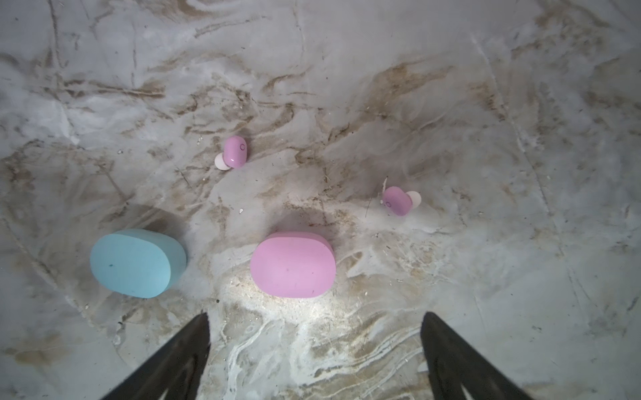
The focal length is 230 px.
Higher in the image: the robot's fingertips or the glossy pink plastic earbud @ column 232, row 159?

the glossy pink plastic earbud @ column 232, row 159

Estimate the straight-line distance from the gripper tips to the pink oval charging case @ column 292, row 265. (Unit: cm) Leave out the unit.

5.9

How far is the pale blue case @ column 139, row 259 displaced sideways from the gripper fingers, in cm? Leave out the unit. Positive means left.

12.0

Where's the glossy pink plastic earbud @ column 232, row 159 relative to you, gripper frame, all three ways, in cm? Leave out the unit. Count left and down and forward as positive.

5.7, -3.9, 9.3

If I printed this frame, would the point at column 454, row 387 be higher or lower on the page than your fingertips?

lower

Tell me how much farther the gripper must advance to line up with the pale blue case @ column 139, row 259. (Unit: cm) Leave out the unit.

6.1

